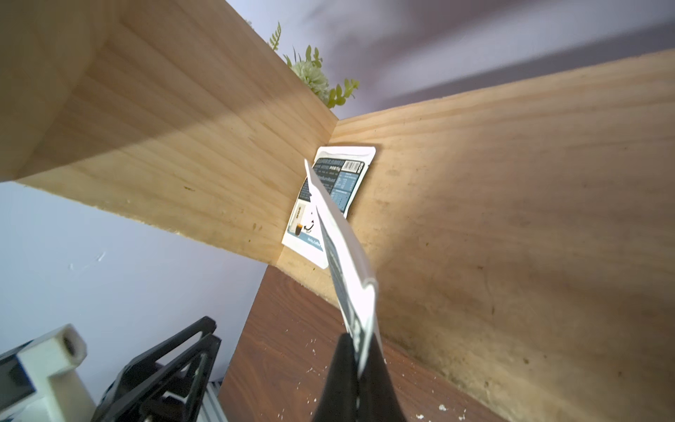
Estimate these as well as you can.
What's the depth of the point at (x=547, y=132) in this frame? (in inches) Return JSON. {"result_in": 6.2}
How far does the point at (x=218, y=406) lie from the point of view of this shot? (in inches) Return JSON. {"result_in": 23.2}
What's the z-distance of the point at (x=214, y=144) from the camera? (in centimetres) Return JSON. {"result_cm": 22.4}
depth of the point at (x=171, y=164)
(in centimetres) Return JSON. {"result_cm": 20.2}
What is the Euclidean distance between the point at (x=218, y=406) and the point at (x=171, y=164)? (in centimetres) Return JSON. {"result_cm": 64.8}
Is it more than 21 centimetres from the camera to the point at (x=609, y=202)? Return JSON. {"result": false}
